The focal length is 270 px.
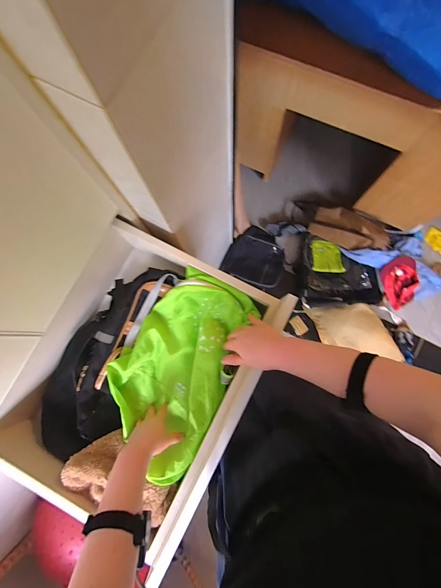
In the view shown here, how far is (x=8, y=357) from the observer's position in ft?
1.62

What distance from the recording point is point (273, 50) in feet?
2.77

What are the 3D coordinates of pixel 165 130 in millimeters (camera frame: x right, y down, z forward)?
(-86, -254, 427)

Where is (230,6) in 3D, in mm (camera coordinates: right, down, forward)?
(14, -420, 399)

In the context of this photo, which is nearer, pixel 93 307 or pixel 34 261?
pixel 34 261

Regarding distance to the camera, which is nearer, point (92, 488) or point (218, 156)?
point (92, 488)

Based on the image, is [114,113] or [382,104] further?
[382,104]

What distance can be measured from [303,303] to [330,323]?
0.513 feet

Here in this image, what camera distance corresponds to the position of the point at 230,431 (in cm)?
50.7

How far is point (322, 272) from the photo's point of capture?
1.39 meters

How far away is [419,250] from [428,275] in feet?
0.49

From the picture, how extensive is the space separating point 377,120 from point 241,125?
522mm

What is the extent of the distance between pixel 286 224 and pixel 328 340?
2.083ft

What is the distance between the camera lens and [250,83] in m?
0.97

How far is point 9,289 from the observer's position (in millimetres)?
449

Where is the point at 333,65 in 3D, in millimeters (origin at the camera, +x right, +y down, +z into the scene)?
(351, -707, 846)

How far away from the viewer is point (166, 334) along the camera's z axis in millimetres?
666

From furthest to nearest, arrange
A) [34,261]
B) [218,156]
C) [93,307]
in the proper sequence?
[93,307], [218,156], [34,261]

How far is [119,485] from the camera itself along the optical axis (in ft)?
1.42

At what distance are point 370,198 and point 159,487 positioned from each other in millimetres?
1423

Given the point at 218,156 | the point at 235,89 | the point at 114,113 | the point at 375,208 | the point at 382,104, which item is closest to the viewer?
the point at 114,113

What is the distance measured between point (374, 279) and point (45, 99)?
148.6cm

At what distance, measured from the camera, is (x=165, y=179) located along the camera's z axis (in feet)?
1.59
